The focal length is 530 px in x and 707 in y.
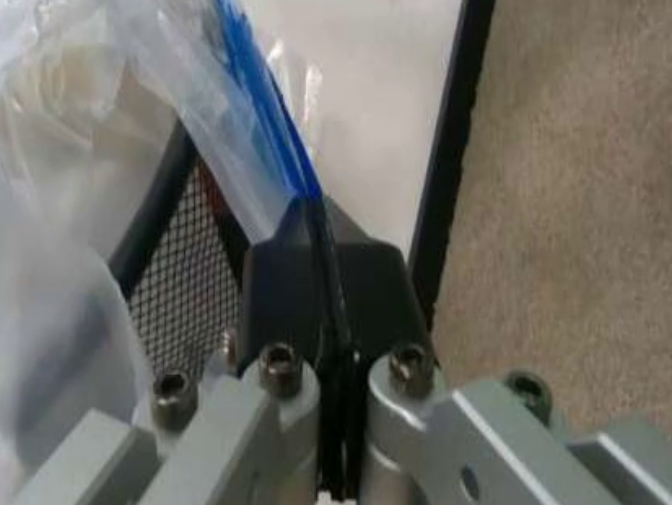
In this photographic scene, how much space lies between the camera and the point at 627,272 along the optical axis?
0.477 m

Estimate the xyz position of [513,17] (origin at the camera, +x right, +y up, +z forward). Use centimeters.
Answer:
(22.8, 23.0, 71.2)

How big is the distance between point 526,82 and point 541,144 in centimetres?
8.1

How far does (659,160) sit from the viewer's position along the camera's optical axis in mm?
487

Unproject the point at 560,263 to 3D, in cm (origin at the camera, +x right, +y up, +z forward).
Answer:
(21.2, -0.7, 53.5)

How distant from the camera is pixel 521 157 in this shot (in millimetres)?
620

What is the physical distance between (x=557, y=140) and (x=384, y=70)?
0.656 feet

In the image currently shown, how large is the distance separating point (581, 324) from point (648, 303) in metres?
0.055

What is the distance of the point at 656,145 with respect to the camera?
1.615 ft

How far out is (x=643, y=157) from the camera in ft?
1.635

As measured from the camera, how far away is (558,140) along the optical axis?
1.913 feet

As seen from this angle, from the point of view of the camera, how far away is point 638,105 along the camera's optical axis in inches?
20.46

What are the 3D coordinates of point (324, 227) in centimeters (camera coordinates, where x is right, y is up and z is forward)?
(-0.3, 0.4, 12.3)

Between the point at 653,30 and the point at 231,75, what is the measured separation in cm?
53.2

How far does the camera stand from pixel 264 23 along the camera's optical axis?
565 millimetres

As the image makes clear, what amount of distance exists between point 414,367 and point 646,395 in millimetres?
414

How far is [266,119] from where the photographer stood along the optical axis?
13.1 centimetres
